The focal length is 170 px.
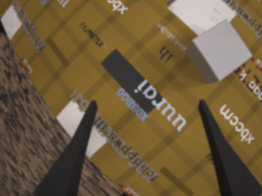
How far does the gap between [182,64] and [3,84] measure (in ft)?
5.86

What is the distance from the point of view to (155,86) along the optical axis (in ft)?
0.72

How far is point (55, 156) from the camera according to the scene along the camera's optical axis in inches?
50.36

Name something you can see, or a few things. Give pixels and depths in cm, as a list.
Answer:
- block (218,52): 15.7 cm

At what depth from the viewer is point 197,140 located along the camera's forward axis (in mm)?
213

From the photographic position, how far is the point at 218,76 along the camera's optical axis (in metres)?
0.16

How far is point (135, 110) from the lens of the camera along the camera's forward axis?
22.6cm

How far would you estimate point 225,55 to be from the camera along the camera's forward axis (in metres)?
0.16

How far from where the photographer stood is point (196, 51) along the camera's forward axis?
0.17 metres

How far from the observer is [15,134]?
135.9 cm

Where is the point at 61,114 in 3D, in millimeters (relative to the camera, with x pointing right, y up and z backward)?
(-105, -26, -246)

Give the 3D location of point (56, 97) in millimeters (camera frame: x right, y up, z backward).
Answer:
(-114, -1, -247)

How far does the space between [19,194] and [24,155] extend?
57.2cm
